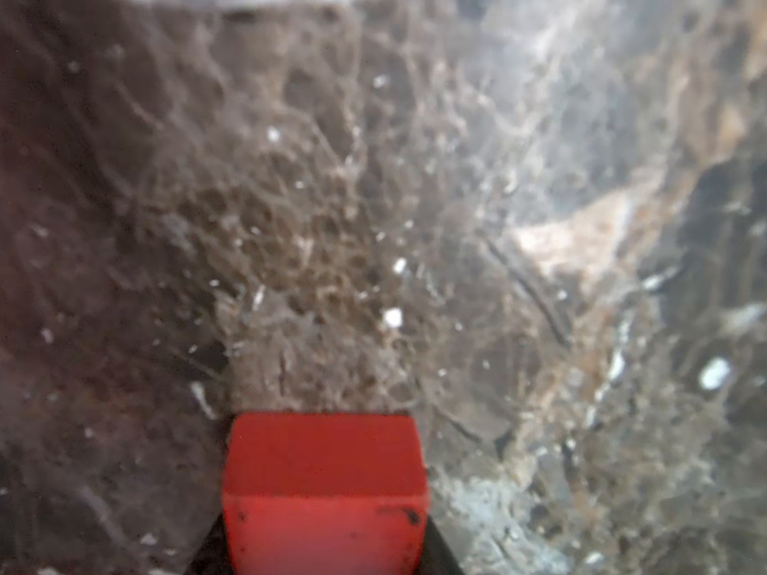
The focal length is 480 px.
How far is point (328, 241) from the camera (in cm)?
6.4
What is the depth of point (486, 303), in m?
0.069
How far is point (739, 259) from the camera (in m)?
0.065
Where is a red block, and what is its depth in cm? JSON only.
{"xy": [326, 479], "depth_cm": 7.0}
